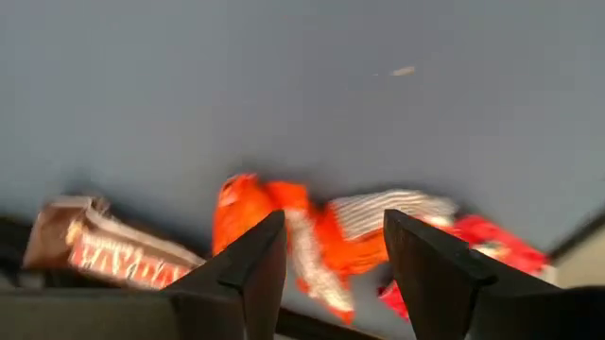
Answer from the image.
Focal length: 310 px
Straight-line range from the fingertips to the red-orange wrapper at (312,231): 35 mm.
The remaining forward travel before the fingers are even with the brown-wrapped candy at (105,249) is 28 mm.
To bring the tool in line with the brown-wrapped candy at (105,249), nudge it left.
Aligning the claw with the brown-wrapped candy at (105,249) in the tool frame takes 106 mm to the left and 29 mm down.
